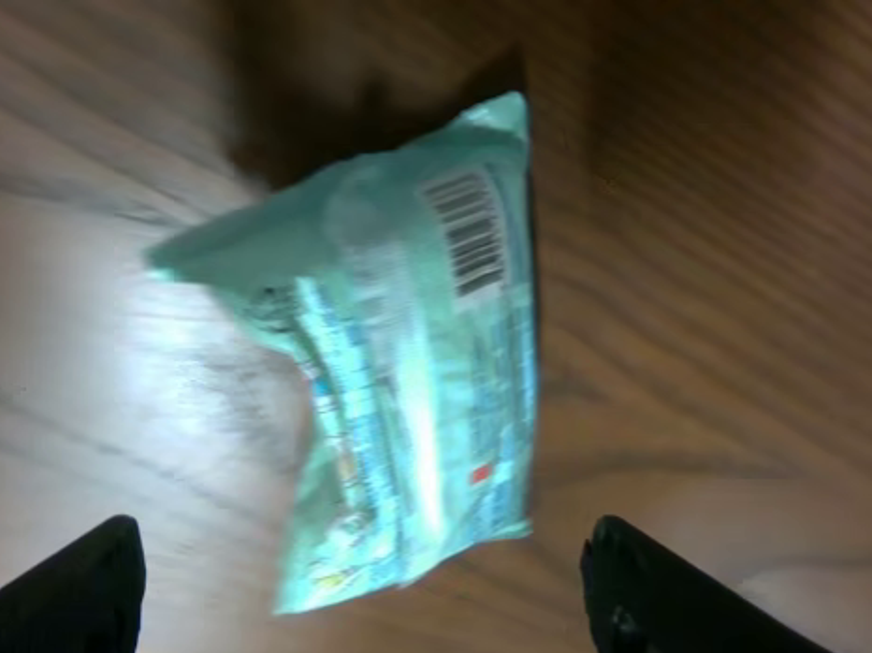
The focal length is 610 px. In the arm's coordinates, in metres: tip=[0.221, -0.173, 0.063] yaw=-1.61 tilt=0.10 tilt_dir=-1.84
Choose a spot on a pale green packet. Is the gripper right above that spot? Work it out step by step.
Pale green packet: at (399, 405)
Spot straight below the gripper: (340, 459)
Gap right in the picture ≈ 0.011 m
Gap up in the picture ≈ 0.011 m
Picture right, in the arm's axes = (cos(yaw), sin(yaw)) = (cos(-1.61), sin(-1.61)) = (-0.039, -0.999)
Picture up, in the arm's axes = (-sin(yaw), cos(yaw)) = (0.999, -0.039)
Move = gap right * picture right + gap up * picture up = 0.011 * (-0.039, -0.999) + 0.011 * (0.999, -0.039) = (0.011, -0.011) m
Goal = tip + move = (0.221, -0.173) + (0.011, -0.011) = (0.232, -0.184) m
Length of the move = sqrt(0.011^2 + (-0.011)^2) = 0.016 m
Lined up (within 0.02 m)? 0.016 < 0.02, so yes
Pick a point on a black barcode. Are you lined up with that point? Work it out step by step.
Black barcode: at (476, 232)
Spot straight below the gripper: (340, 459)
Gap right in the picture ≈ 0.025 m
Gap up in the picture ≈ 0.041 m
Picture right, in the arm's axes = (cos(yaw), sin(yaw)) = (cos(-1.61), sin(-1.61)) = (-0.039, -0.999)
Picture up, in the arm's axes = (-sin(yaw), cos(yaw)) = (0.999, -0.039)
Move = gap right * picture right + gap up * picture up = 0.025 * (-0.039, -0.999) + 0.041 * (0.999, -0.039) = (0.040, -0.027) m
Goal = tip + move = (0.221, -0.173) + (0.040, -0.027) = (0.261, -0.200) m
Length of the move = sqrt(0.040^2 + (-0.027)^2) = 0.048 m
Lined up (within 0.02 m)? 0.048 >= 0.02, so no
